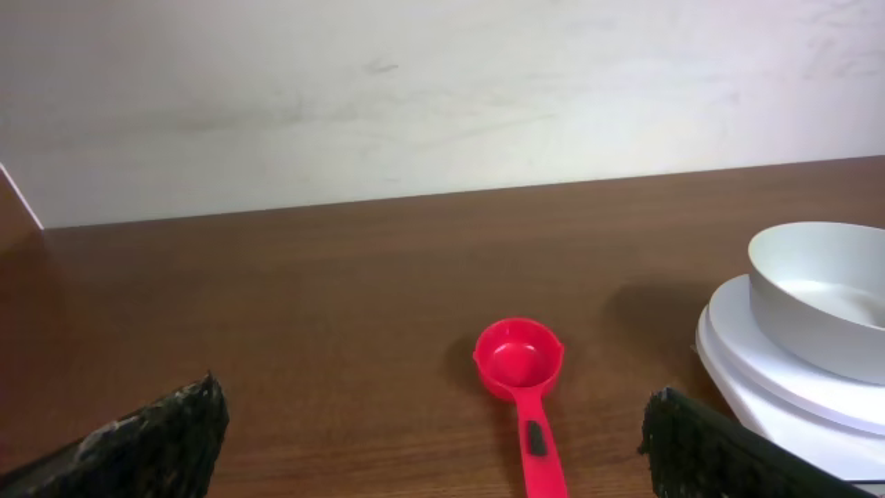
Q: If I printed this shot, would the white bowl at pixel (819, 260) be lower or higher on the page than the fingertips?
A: The white bowl at pixel (819, 260) is higher in the shot.
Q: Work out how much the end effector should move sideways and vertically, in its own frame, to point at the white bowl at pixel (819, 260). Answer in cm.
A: Shift 26.3 centimetres right and 7.1 centimetres down.
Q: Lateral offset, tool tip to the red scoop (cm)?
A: Looks like 5.3 centimetres right.
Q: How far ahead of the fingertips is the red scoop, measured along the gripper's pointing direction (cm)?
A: Around 18.6 centimetres to go.
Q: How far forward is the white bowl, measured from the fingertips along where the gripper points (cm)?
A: The white bowl is 20.5 centimetres ahead.
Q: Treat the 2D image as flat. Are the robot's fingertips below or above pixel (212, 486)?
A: The robot's fingertips appear above pixel (212, 486) in the 2D image.
